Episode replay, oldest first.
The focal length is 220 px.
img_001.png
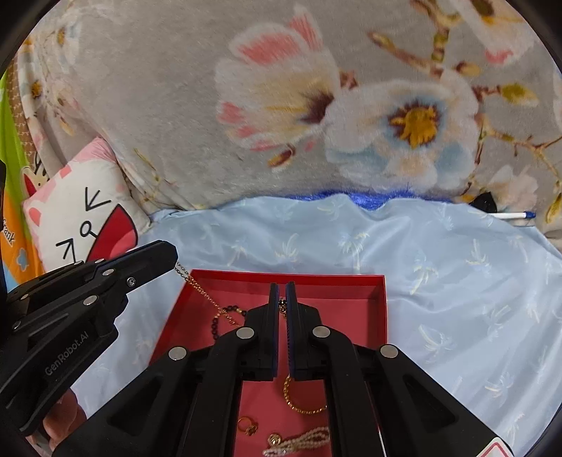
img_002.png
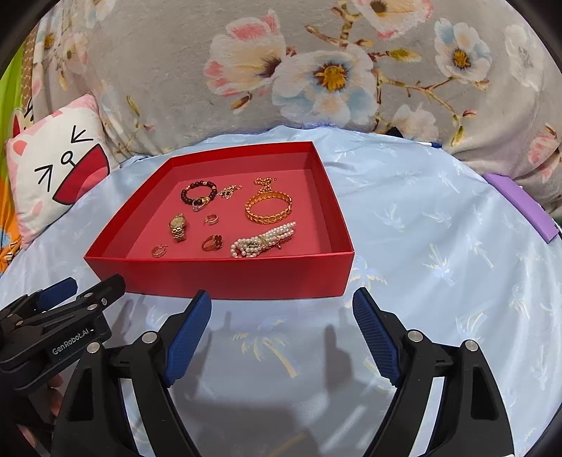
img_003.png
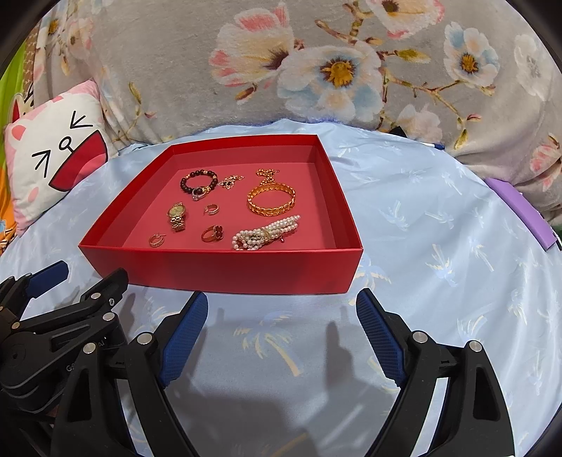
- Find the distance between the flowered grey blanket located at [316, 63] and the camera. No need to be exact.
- 13 in
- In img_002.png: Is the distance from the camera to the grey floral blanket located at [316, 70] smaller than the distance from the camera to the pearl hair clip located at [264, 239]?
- Nope
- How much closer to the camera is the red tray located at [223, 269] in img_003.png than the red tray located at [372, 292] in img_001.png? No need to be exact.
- 3 in
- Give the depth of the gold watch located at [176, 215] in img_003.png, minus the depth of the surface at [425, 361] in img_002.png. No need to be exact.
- 7 in
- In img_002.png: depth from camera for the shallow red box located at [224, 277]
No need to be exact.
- 6 in
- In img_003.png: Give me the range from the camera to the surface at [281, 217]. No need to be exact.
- 9 in
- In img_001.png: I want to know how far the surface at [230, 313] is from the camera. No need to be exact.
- 10 in
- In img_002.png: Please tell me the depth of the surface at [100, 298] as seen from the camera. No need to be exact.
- 4 in
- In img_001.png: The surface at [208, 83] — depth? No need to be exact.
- 9 in
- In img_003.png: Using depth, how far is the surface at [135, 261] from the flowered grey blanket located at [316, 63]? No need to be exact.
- 17 in
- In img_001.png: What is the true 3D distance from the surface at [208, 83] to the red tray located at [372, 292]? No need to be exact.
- 13 in
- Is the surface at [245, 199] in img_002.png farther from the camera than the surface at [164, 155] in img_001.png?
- Nope
